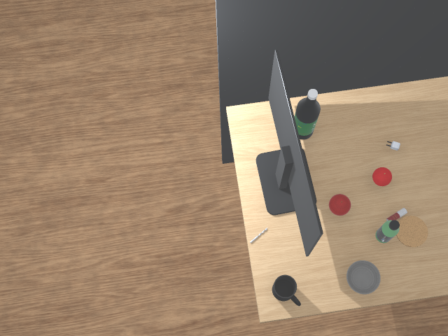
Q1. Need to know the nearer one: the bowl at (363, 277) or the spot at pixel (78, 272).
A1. the bowl at (363, 277)

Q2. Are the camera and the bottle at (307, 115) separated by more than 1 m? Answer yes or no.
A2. yes

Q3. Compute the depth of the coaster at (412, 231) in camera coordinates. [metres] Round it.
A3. 2.1 m

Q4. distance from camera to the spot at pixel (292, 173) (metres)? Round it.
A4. 2.0 m

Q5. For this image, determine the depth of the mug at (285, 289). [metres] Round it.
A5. 2.1 m

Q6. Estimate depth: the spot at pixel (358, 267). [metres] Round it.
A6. 2.1 m

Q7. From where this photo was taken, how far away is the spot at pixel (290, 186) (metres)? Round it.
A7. 2.1 m

